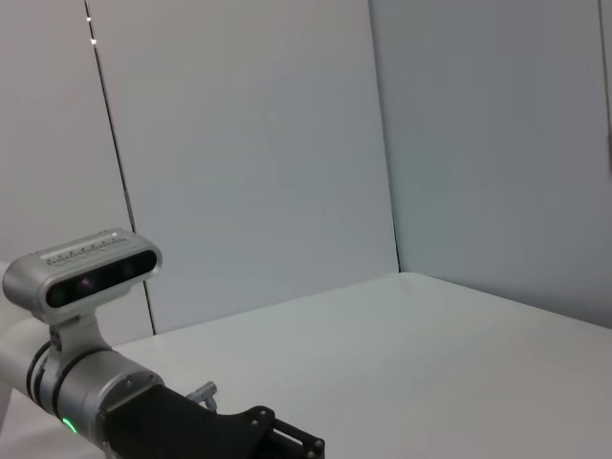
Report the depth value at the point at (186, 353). 0.716m
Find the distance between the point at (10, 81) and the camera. 0.695m
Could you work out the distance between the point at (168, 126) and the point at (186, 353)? 0.298m
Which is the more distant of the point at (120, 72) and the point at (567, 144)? the point at (120, 72)
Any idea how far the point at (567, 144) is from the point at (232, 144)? 0.429m
